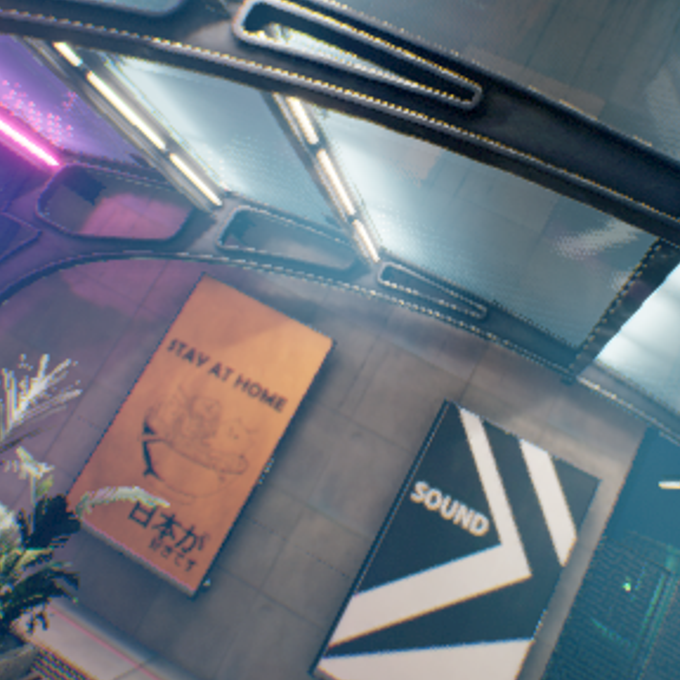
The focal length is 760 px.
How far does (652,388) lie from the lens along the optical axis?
12637 mm

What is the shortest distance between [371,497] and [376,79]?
9394 mm

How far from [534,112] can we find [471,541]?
8591 mm

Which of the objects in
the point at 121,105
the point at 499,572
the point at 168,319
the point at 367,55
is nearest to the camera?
the point at 367,55

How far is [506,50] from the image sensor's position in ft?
46.4

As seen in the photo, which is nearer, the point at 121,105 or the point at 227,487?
the point at 121,105

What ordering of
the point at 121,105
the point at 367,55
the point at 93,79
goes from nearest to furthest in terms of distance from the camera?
the point at 367,55, the point at 93,79, the point at 121,105

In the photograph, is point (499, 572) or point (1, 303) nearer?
point (499, 572)

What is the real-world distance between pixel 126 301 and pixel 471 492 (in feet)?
23.7

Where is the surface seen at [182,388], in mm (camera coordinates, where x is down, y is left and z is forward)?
(685, 2519, 13330)

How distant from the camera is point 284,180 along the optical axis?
1455 cm

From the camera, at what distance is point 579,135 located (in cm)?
469

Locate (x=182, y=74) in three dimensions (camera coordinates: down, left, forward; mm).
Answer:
(-5510, 3187, 15369)

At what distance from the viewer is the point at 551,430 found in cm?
1287

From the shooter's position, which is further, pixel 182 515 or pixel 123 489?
pixel 182 515

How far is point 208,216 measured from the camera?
514 inches

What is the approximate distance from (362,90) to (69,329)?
36.5 feet

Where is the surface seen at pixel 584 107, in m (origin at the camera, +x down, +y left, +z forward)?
(-4.50, -4.73, 13.64)

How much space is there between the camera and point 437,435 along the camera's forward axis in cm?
1238

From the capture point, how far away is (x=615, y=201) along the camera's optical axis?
4.51 metres

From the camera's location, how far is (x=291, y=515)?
44.3ft

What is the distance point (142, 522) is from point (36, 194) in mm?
5842

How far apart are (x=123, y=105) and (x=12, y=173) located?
589 cm
